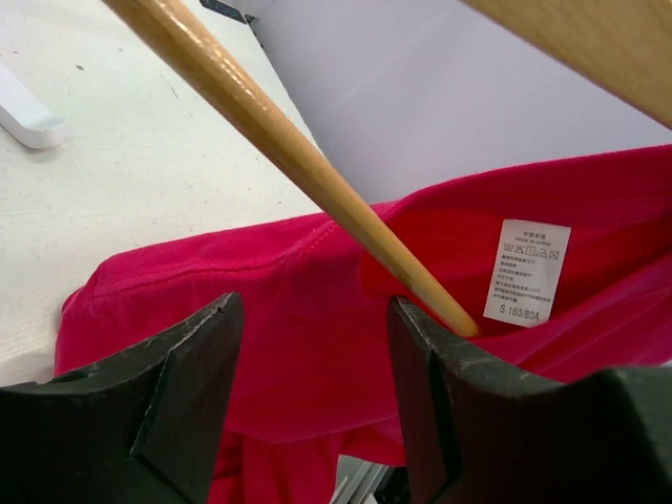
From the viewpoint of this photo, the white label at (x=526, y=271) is 0.156 metres away.
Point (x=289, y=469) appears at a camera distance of 0.318 metres.
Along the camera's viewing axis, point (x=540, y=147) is 0.637 metres out.
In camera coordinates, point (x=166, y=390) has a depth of 0.082 metres.
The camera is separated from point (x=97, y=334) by 0.246 metres.
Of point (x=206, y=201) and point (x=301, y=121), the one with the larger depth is point (x=301, y=121).
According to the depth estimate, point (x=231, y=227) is 0.473 metres from the camera.
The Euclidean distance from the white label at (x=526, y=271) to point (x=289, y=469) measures 0.251 metres.
